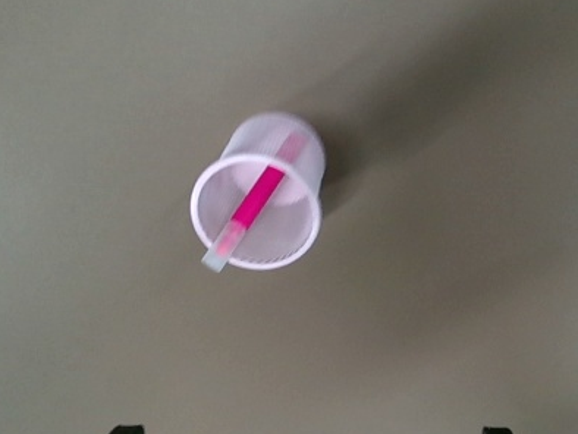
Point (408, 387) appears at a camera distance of 23 inches.
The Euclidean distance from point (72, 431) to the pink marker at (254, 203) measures 17 inches.
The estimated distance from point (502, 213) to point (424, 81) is 5 inches.
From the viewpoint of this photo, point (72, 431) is 26 inches away.
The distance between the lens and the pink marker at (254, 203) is 16 inches.
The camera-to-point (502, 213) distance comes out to 18 inches.
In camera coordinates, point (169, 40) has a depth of 17 inches.
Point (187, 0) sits 16 inches from the camera.
